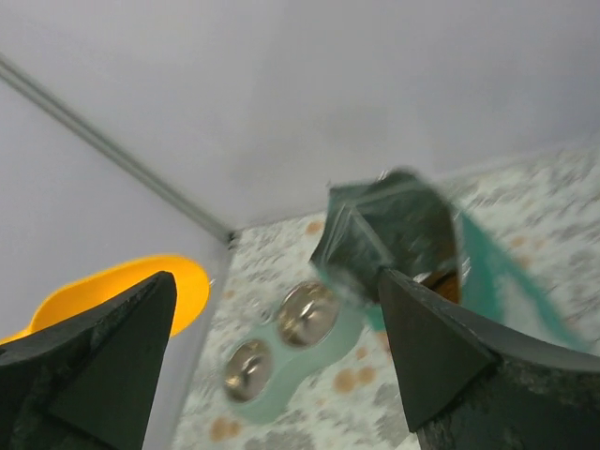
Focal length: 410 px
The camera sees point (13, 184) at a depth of 73.1 cm.
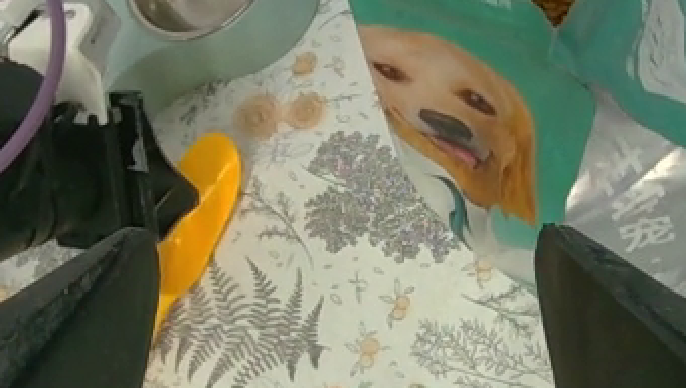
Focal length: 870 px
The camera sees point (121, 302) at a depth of 12.9 cm.
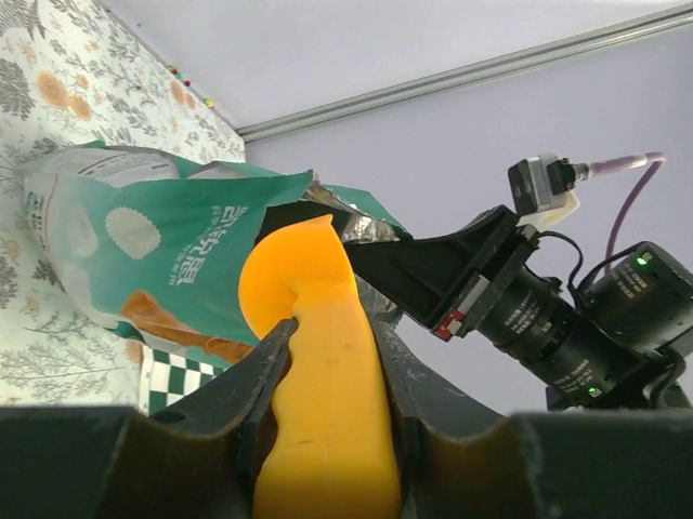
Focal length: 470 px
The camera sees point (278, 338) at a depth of 11.4 cm.
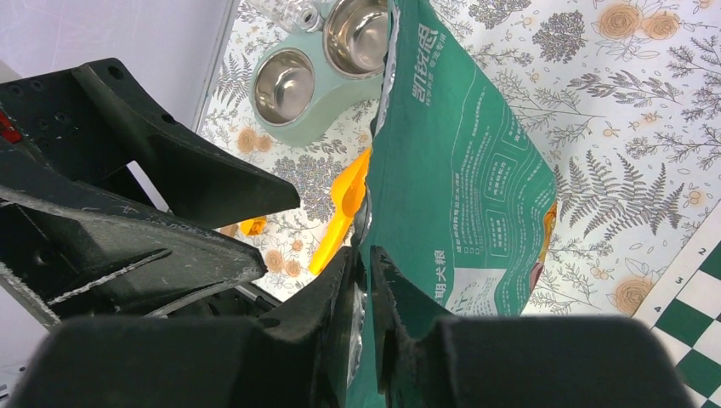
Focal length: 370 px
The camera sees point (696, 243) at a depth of 38.2 cm.
